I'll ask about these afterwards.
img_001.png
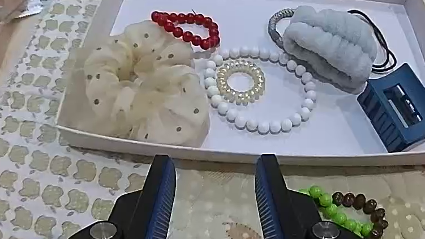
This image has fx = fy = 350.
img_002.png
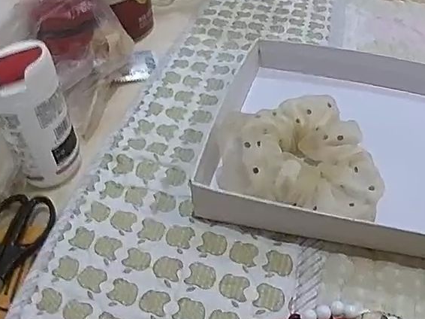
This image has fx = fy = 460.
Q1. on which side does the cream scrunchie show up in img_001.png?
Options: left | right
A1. left

